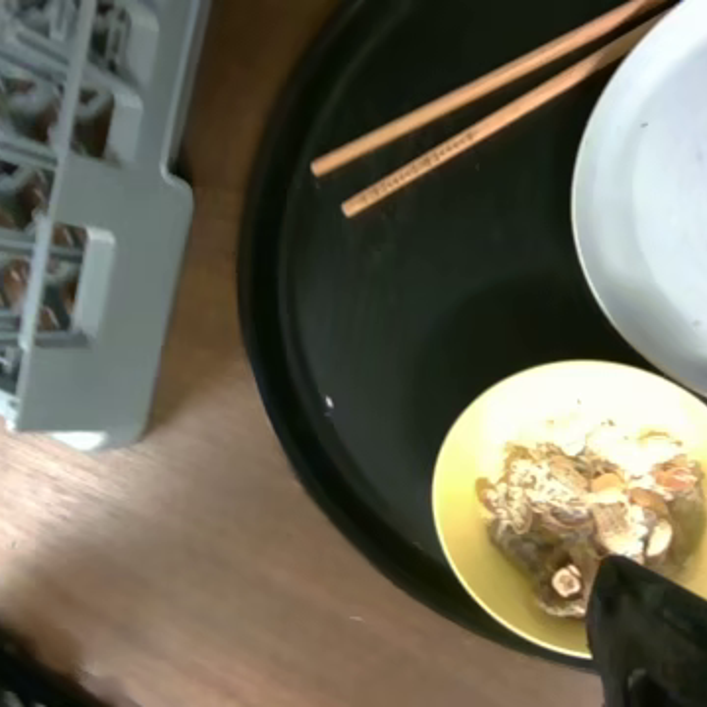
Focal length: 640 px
How far should the end effector advance along its axis to be level with the round black tray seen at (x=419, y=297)? Give it in inches. Return JSON.
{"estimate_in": 9.4}

Tell me whether the yellow bowl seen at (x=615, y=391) is left or right of the end effector. Return JSON.
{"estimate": "right"}

How far must the end effector move forward until its tips are level with the yellow bowl? Give it in inches. Return JSON.
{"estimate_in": 6.2}

How far should the hand move laterally to line up with the round black tray? Give it in inches. Return JSON. Positive means right.
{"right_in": 2.7}

